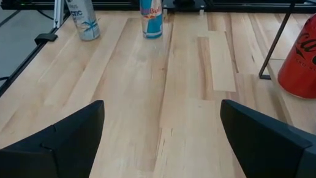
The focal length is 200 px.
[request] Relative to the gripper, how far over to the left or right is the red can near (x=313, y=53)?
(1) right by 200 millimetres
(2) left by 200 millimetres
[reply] 1
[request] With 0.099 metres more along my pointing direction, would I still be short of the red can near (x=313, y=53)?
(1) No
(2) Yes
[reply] 2
